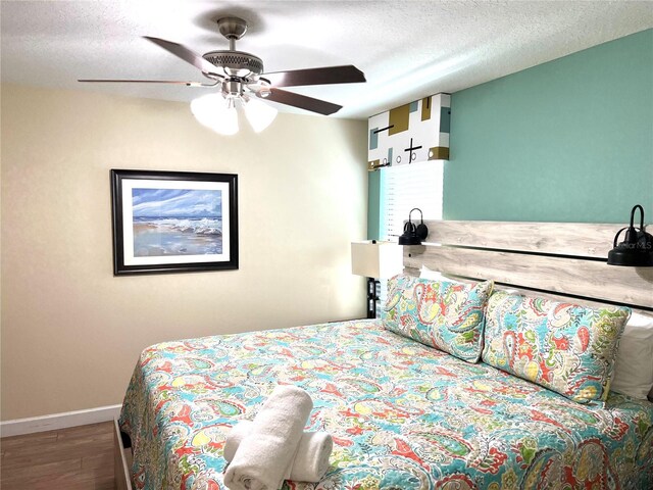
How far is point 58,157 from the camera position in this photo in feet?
11.2

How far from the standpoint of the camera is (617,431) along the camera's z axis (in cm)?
190

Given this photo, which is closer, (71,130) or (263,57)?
(263,57)

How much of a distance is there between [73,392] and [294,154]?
252cm

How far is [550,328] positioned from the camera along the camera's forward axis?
7.27 feet

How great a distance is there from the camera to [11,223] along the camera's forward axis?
3309mm

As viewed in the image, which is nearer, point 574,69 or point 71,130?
point 574,69

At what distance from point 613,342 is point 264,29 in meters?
2.09

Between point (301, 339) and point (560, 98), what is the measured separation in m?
2.05

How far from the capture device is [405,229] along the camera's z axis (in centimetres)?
366

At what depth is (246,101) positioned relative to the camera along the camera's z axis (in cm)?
233

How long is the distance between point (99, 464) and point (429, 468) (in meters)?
2.36

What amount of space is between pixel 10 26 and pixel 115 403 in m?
2.65

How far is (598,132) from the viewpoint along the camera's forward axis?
2514 mm

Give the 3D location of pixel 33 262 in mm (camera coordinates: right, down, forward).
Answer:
(-2046, 125, 3383)

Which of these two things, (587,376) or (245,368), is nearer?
(587,376)

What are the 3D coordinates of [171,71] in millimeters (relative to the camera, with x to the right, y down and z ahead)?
(-947, -1059, 2971)

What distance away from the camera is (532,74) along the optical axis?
9.37 feet

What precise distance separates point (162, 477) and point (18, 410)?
2.24 meters

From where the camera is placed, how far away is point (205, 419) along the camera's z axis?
6.21 feet

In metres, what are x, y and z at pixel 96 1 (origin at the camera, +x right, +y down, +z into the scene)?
(-0.94, -0.99, 1.98)

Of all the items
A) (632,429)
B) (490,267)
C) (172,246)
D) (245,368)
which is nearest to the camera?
(632,429)

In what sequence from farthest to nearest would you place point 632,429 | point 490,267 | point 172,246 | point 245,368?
1. point 172,246
2. point 490,267
3. point 245,368
4. point 632,429
